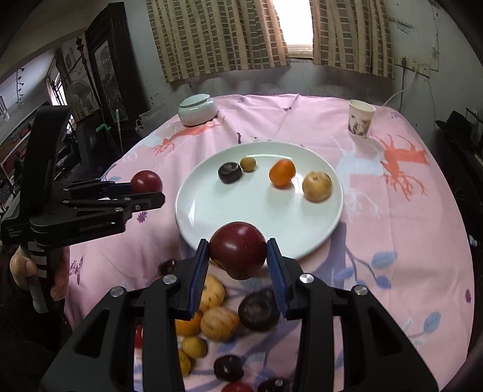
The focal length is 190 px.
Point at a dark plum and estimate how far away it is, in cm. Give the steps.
Position in the image: (230, 172)
Opposite edges: (219, 178), (240, 166)
Size in the image = sqrt((240 - 219)^2 + (178 - 166)^2) = 24 px
Physical size ≈ 4.3 cm
Distance from the camera = focal length * physical size / size in the image = 190 * 4.3 / 24 = 34.0 cm
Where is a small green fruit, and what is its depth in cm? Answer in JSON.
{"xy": [248, 164], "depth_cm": 33.2}
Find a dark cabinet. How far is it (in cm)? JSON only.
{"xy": [106, 69], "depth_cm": 105.9}
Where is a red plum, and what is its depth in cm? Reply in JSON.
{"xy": [146, 181], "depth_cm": 18.4}
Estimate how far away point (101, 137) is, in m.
1.51
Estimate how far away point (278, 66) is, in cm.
86.2
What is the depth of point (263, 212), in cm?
27.3
